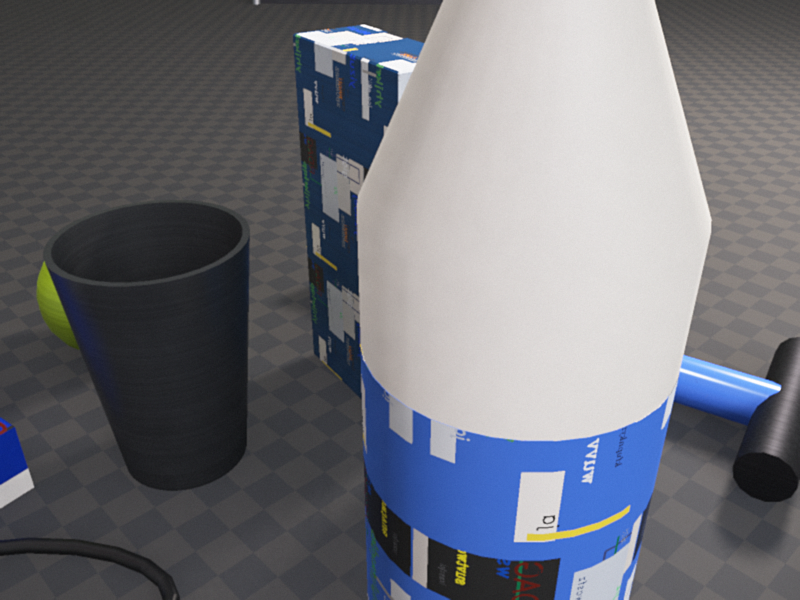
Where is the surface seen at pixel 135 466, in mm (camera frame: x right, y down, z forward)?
(-120, 76, 348)

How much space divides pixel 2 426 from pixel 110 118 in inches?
23.25

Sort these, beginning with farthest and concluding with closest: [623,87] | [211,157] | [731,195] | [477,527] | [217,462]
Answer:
[211,157], [731,195], [217,462], [477,527], [623,87]

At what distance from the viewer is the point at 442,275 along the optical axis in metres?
0.143

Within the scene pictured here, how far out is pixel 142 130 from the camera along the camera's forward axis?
0.809 metres

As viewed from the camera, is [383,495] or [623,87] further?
[383,495]

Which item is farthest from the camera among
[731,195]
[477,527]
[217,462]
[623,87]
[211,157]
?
[211,157]

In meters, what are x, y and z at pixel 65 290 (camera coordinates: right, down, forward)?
(-0.128, -0.004, 0.294)

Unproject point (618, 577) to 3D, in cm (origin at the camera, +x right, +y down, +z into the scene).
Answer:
(5.4, 6.8, 18.9)

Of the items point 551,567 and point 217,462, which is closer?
point 551,567

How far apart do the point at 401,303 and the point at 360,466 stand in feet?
0.746

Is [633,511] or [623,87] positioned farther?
[633,511]

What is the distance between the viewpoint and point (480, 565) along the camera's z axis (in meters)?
0.175

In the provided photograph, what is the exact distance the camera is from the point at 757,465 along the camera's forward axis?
340 mm

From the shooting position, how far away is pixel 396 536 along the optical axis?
18.7 cm

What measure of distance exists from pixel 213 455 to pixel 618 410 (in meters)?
0.237

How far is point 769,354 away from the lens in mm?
448

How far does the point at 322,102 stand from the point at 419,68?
21.0cm

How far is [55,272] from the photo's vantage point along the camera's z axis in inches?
11.53

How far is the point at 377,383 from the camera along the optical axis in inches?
6.78

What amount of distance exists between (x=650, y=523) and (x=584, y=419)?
0.209m

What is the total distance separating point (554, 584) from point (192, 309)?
7.08 inches

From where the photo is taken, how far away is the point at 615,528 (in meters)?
0.176
